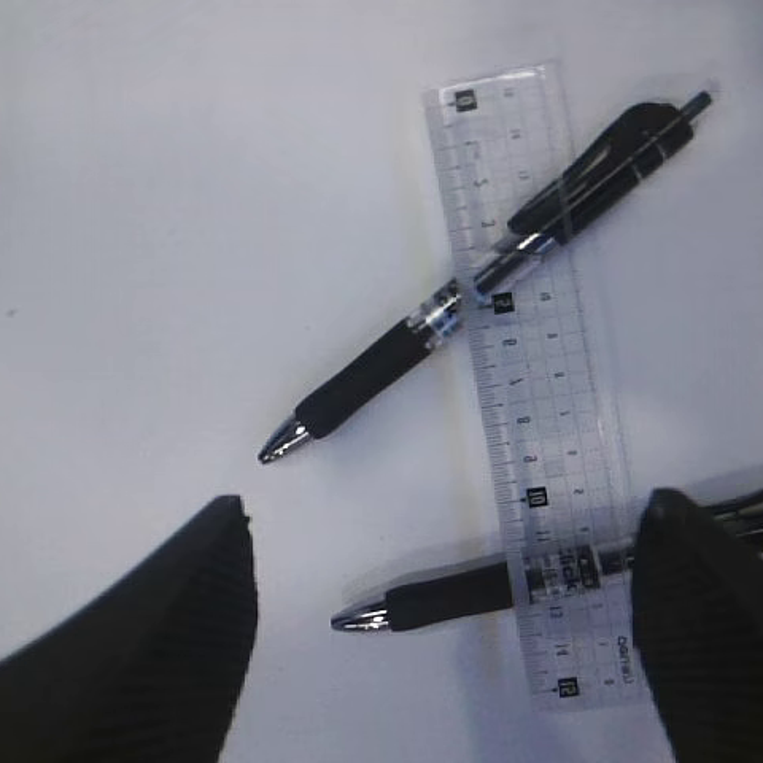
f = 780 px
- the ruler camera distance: 203 mm
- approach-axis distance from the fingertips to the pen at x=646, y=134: 97 mm
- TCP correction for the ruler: Right 18 mm and up 42 mm
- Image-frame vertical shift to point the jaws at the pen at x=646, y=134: Up
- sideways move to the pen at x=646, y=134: Right 53 mm
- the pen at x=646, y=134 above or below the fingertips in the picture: Above
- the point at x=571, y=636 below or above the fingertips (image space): Below
